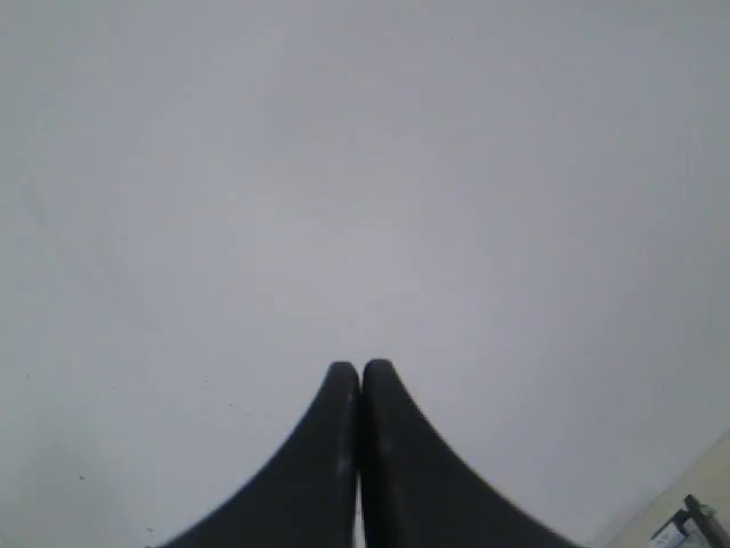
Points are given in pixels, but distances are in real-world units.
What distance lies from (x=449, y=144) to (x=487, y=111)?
51 millimetres

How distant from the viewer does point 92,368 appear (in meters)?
0.644

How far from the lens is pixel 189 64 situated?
0.581 metres

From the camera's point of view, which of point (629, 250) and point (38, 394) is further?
point (38, 394)

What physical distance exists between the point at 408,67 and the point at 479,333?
11.84 inches

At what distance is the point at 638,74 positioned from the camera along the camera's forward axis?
1.860 feet

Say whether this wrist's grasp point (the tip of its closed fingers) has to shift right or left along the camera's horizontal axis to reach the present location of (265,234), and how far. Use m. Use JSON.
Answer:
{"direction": "left", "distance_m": 0.105}

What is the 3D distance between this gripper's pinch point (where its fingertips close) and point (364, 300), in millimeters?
486

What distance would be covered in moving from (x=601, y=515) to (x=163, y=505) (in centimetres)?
50.1

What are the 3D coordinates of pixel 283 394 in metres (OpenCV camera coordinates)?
(-0.087, 0.157, 0.614)

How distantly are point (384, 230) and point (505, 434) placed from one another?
0.914ft

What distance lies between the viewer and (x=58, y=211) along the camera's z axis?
618mm

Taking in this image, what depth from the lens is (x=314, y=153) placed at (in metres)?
0.592

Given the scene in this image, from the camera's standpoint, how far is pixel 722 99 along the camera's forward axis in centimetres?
56.4

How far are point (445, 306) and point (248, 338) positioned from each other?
0.220m

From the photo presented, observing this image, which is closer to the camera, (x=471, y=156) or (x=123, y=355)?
(x=471, y=156)

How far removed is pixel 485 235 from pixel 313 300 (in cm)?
20.0

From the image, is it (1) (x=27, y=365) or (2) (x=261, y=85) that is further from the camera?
(1) (x=27, y=365)

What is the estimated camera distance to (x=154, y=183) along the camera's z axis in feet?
1.976

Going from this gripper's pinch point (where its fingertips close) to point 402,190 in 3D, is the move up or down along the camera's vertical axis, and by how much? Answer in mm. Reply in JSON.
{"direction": "up", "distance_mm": 96}

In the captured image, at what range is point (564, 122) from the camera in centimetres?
58.2

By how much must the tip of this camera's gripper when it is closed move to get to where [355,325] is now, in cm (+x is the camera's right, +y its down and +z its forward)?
(-0.8, 5.0, 48.7)

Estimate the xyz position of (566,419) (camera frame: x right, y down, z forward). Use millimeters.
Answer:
(229, 191, 639)

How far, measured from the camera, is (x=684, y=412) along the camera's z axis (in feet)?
2.003

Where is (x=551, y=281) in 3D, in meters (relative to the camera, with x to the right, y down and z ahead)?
(0.206, 0.034, 0.617)
